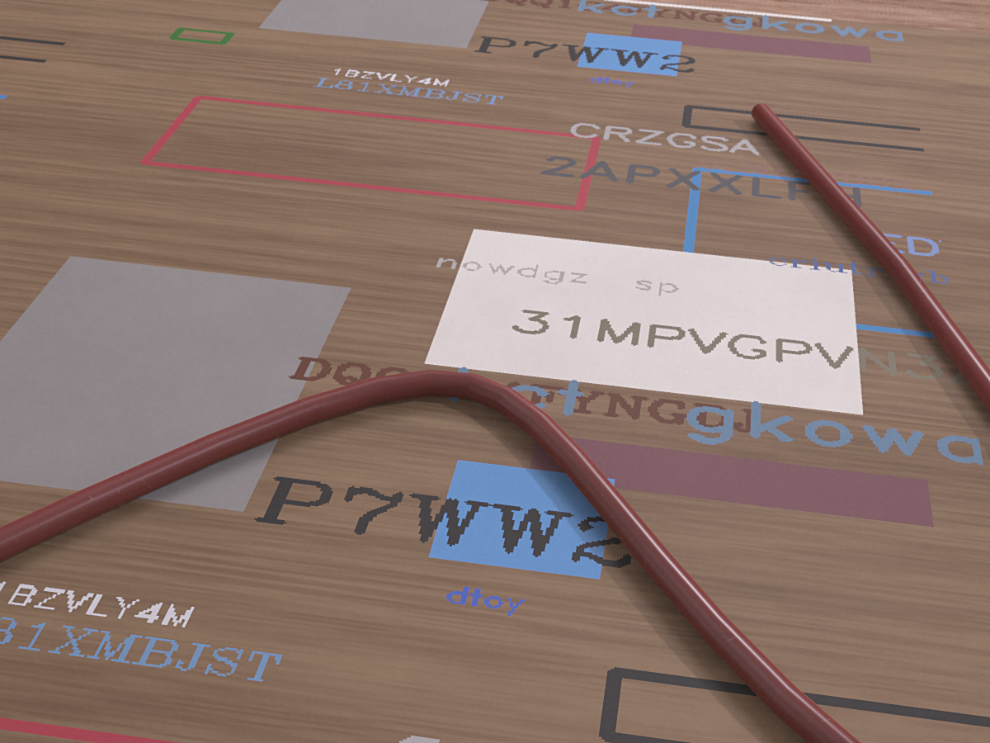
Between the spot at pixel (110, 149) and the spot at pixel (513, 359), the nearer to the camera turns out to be the spot at pixel (513, 359).
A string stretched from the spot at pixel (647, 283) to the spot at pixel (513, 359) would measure 6.1 centimetres.
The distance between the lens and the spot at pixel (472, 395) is 42.0 centimetres.
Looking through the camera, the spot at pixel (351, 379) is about 43.0 centimetres away.
